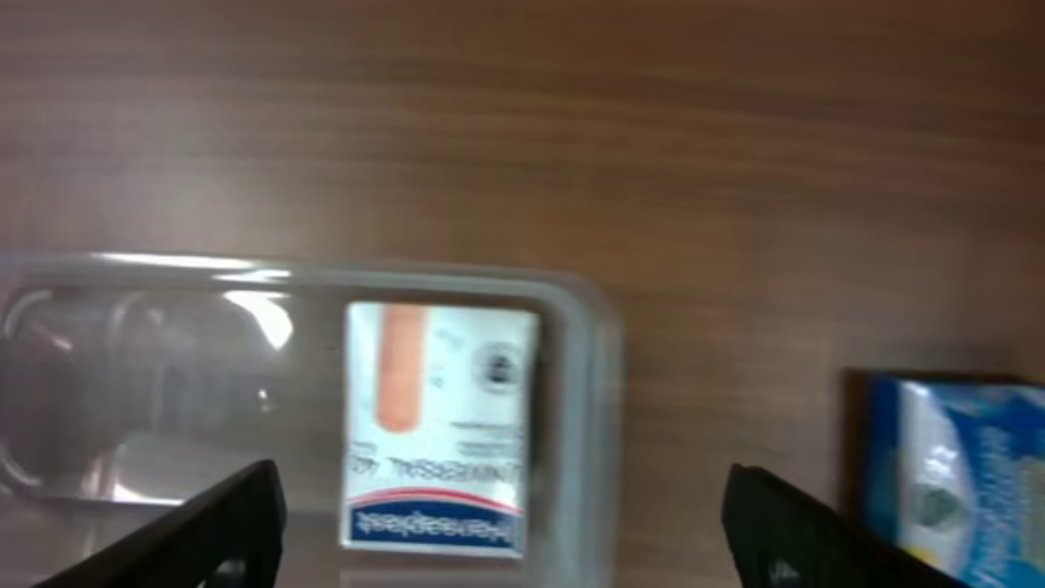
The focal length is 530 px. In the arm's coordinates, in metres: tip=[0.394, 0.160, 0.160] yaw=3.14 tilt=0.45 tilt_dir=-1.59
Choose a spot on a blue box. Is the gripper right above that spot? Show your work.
Blue box: at (956, 476)
Where the gripper would land: (516, 381)
Error right in the picture ≈ 0.197 m
Error up in the picture ≈ -0.044 m
Picture right, in the arm's axes = (cos(yaw), sin(yaw)) = (cos(3.14), sin(3.14)) = (-1.000, 0.002)
Picture up, in the arm's axes = (-sin(yaw), cos(yaw)) = (-0.002, -1.000)
Move = error right × picture right + error up × picture up = 0.197 × (-1.000, 0.002) + (-0.044) × (-0.002, -1.000) = (-0.197, 0.044) m
Goal = tip + move = (0.394, 0.160) + (-0.197, 0.044) = (0.197, 0.204) m
Distance to move = √((-0.197)² + 0.044²) = 0.202 m
Lined up (within 0.02 m)? 0.202 ≥ 0.02, so no
